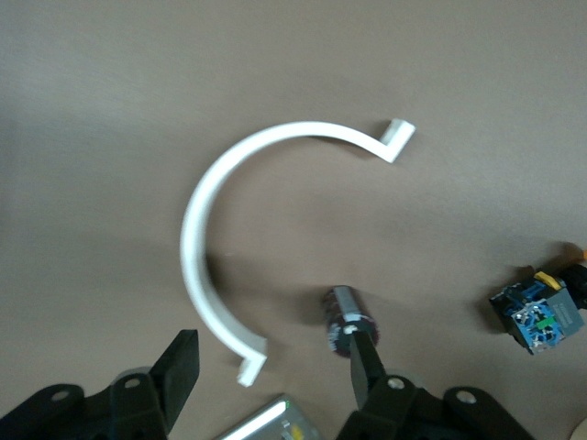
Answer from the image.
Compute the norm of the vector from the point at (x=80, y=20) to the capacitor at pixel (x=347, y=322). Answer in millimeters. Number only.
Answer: 238
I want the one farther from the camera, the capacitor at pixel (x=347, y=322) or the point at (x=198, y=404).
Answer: point at (x=198, y=404)
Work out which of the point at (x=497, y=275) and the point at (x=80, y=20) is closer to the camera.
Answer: point at (x=80, y=20)
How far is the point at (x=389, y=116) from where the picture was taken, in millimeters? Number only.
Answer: 225
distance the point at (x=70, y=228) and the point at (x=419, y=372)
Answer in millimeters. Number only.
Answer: 264
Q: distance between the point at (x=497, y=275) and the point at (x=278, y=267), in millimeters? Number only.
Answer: 152
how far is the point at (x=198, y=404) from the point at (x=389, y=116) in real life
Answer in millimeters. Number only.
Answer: 243
